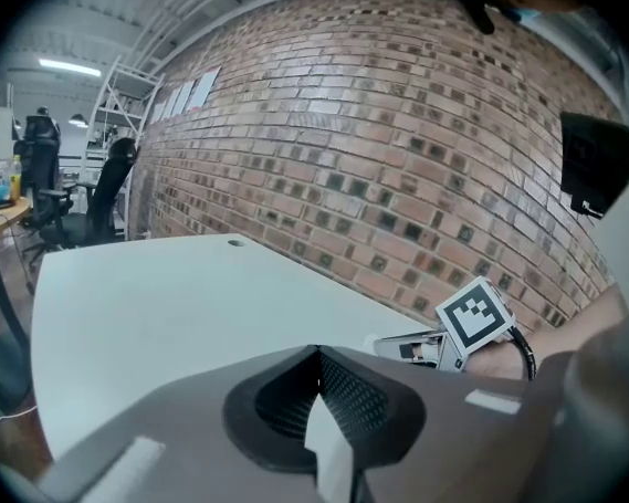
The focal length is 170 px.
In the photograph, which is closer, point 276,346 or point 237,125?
point 276,346

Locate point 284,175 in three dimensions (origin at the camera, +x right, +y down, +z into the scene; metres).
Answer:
(-0.104, -0.270, 0.556)

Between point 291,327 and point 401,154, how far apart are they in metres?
0.526

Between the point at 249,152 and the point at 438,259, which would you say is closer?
the point at 438,259

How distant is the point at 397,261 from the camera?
452mm

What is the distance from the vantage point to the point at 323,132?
0.489 meters

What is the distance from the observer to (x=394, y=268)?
0.457 metres

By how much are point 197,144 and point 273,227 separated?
740mm

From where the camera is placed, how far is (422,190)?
40.5 cm

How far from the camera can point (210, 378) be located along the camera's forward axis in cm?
5.8

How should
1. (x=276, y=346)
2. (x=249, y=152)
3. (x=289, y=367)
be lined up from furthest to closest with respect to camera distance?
(x=249, y=152)
(x=276, y=346)
(x=289, y=367)

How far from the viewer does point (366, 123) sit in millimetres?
436

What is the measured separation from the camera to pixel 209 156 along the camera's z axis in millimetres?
698

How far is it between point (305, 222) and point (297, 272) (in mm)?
169

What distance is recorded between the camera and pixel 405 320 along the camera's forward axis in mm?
421

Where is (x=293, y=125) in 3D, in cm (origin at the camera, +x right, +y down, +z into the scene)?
(-7.4, -45.7, 52.3)

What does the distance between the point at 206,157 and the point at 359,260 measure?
35.03 inches

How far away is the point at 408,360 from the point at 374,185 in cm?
44.0

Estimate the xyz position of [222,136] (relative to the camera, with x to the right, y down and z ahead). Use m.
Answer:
(-0.436, -0.559, 0.655)

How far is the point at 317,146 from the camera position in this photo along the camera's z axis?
501 millimetres

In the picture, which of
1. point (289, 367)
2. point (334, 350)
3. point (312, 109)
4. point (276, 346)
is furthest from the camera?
point (312, 109)

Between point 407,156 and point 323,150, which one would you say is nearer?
point 407,156

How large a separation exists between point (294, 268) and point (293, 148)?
414 millimetres
